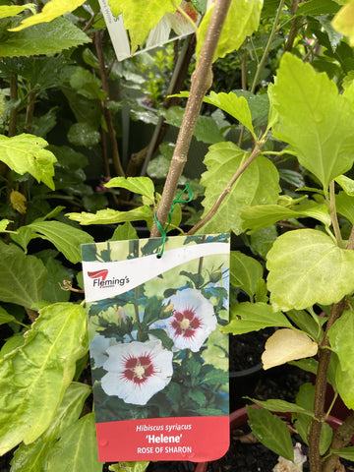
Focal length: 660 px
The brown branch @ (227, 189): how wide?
0.4 cm
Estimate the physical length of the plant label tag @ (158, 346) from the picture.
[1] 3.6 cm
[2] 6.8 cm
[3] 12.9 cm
[3] 12.9 cm
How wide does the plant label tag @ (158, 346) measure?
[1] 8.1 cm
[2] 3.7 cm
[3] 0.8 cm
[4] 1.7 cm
[1] 8.1 cm
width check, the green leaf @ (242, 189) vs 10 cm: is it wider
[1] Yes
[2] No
[2] No
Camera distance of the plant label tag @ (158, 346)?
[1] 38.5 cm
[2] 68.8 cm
[1] 38.5 cm
